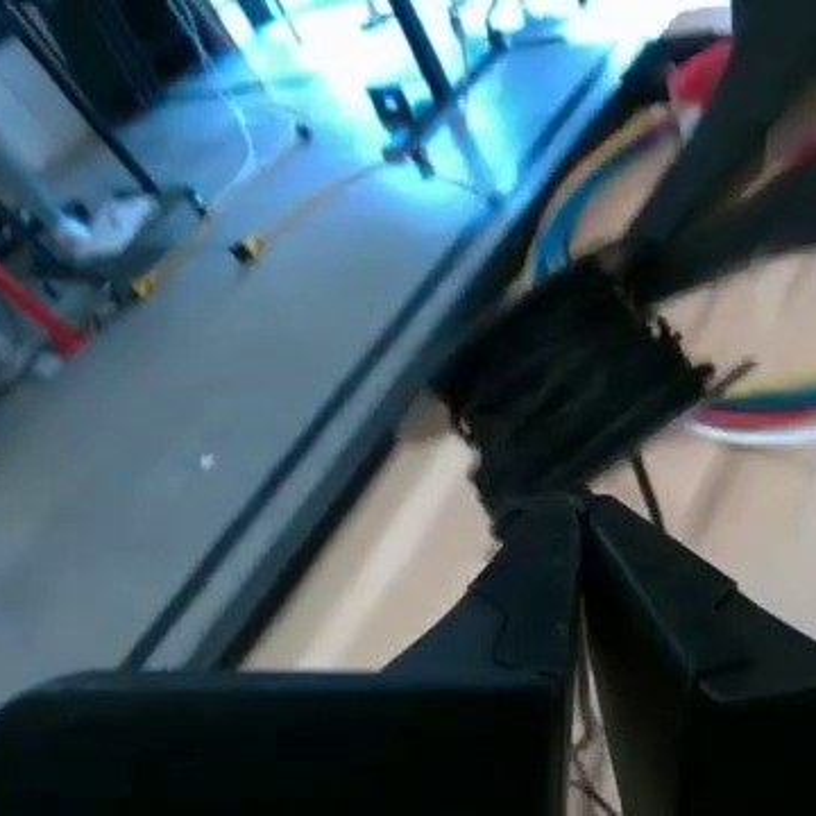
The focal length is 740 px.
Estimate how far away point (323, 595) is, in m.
0.391
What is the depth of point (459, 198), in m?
2.356
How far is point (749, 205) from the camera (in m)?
0.153
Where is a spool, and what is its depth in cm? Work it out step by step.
Position in the image: (563, 397)
Opposite edges: (474, 449), (656, 317)
Apparent size = sqrt((656 - 474)**2 + (449 - 317)**2) = 225 px
Actual size ~ 4.6 cm
Distance from the camera = focal length * actual size / apparent size = 740 * 4.6 / 225 = 15.1 cm
